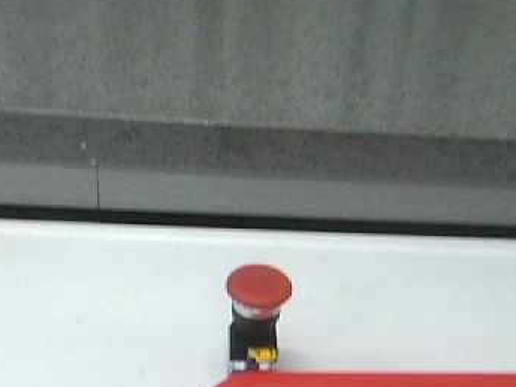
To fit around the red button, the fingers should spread 3.7 cm.
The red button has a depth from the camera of 42.0 cm.
